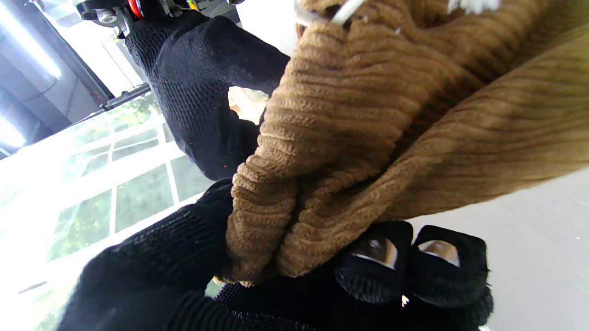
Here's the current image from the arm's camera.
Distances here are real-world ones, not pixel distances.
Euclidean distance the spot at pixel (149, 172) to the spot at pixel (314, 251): 76 cm
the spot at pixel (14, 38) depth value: 229 cm
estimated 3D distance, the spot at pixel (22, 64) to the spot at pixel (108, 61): 78 cm
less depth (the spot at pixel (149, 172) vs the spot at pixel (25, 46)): the spot at pixel (149, 172)
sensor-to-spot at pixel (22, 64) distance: 235 cm
